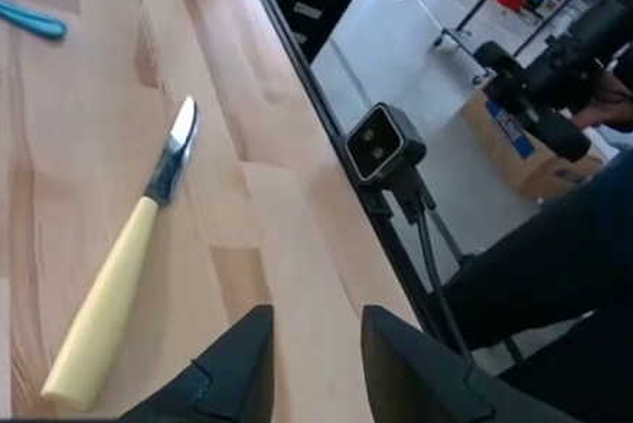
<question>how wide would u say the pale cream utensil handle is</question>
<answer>~0.02 m.</answer>
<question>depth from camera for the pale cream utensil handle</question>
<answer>~0.17 m.</answer>
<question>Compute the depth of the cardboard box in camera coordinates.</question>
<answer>~2.42 m.</answer>
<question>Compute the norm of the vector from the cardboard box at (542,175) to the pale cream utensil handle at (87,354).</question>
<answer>~2.70 m.</answer>
